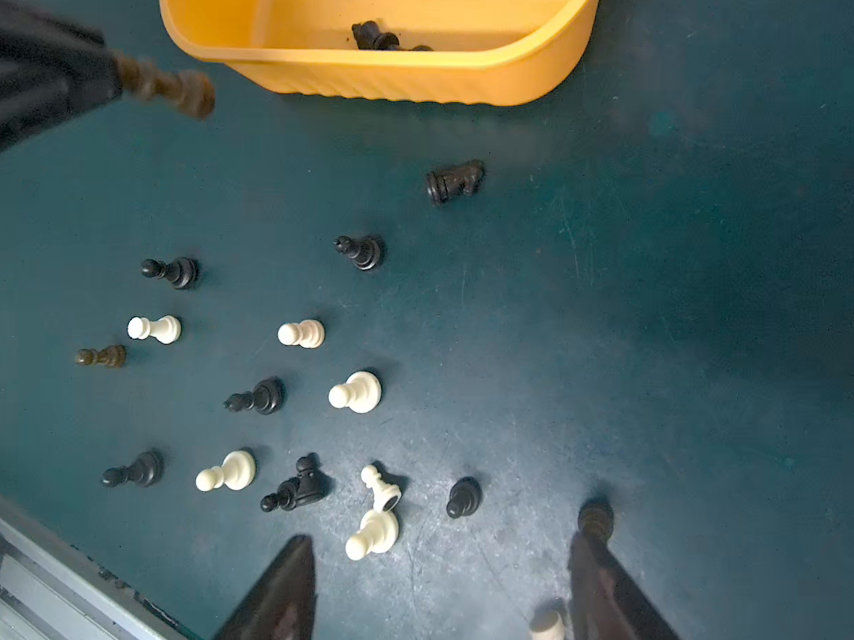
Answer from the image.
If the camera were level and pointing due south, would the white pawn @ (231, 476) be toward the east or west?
East

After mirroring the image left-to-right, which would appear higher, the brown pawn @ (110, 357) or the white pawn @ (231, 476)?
The brown pawn

